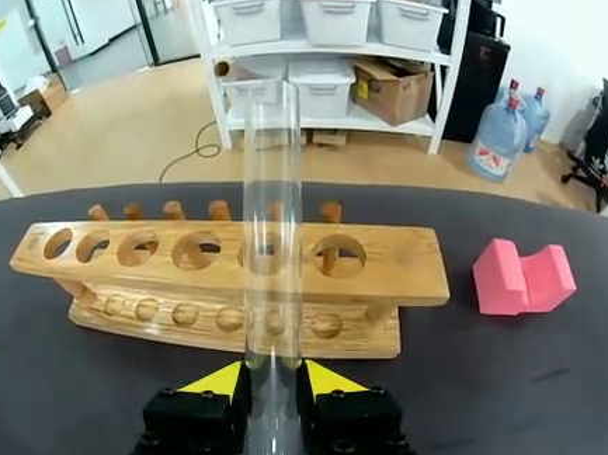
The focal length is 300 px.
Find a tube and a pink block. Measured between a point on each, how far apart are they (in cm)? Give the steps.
Tube: pixel (270, 253), depth ≈ 10.3 cm
Pink block: pixel (514, 284), depth ≈ 15.2 cm
Difference in the image plane ≈ 16.0 cm
Depth difference = 15.2 - 10.3 = 4.9 cm
Distance = sqrt(difference in the image plane^2 + depth difference^2) = sqrt(16.0^2 + 4.9^2) = 16.7 cm
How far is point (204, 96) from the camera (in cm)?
198.3
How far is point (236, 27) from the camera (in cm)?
95.6
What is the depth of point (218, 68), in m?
1.117
